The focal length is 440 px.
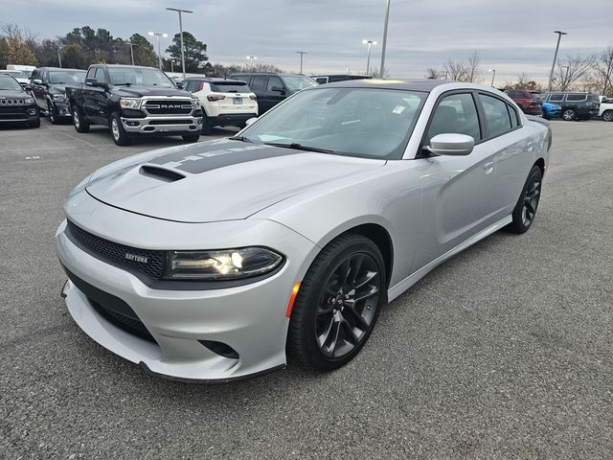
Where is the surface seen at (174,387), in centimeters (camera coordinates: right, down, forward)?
(-69, 83, 232)

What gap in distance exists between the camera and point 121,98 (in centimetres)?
996

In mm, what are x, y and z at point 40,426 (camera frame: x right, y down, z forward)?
(-1223, 906, 2025)

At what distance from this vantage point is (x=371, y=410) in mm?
2186

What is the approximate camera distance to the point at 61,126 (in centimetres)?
1480

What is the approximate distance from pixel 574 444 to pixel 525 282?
1.87m

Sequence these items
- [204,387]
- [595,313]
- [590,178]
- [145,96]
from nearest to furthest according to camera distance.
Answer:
[204,387] → [595,313] → [590,178] → [145,96]

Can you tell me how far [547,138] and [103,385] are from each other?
5.01 metres

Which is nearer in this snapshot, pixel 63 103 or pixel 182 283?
pixel 182 283

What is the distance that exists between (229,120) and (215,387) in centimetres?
1117

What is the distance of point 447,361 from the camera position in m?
2.59

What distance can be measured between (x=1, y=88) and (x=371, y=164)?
1419cm

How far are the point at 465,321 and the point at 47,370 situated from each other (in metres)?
2.59

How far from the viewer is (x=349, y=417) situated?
84.4 inches

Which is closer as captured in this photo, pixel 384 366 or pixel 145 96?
pixel 384 366

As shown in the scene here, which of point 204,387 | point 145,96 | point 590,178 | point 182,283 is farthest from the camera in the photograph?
point 145,96

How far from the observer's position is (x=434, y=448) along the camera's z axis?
6.46 ft

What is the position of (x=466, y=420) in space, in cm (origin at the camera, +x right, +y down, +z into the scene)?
(78, 92, 214)

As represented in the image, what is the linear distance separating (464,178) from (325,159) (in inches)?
46.2

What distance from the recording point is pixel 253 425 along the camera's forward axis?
2080 millimetres

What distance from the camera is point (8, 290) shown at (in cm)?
330

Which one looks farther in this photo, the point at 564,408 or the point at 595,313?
the point at 595,313

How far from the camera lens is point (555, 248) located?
4496 mm
